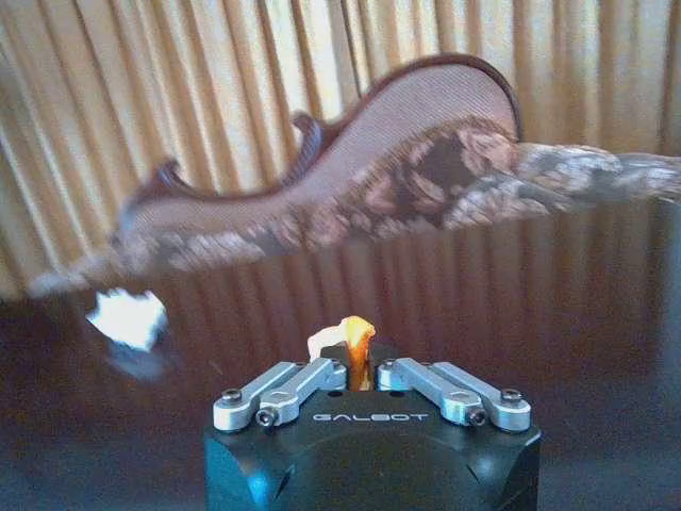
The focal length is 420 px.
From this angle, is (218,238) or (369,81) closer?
(218,238)

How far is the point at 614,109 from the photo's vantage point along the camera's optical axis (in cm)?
200.7

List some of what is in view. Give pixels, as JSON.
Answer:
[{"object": "small orange-and-white scrap", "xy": [351, 336]}]

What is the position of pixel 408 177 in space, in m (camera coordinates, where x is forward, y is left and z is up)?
(1.343, -0.234, 0.262)

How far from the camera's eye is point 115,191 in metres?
2.240

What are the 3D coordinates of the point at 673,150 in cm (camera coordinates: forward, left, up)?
(201.2, -165.0, 52.6)

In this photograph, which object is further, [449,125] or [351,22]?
[351,22]

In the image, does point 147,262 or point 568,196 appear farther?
point 147,262

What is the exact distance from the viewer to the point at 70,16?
1.942m

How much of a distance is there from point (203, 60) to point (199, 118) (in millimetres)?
274

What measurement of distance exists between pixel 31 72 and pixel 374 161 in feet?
5.923

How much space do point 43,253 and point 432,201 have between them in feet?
7.240

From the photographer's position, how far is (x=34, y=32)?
6.456ft

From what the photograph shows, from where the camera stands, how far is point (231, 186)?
7.238ft

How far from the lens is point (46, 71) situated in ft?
6.651

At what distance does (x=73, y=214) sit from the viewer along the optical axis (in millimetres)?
2259

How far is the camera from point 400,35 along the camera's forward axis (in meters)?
1.962

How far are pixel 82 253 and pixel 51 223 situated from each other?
22.6cm
